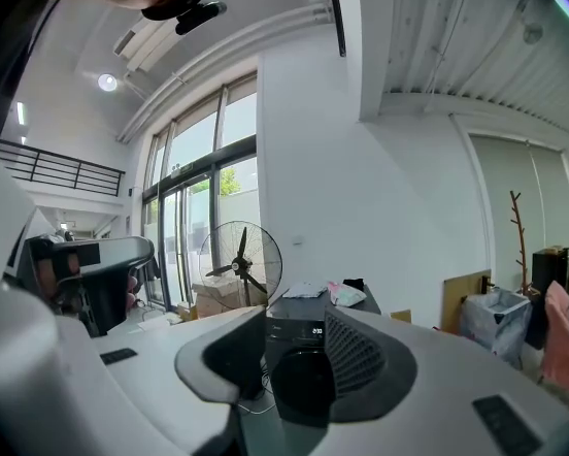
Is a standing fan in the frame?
yes

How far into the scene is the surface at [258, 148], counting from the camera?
1.82 metres

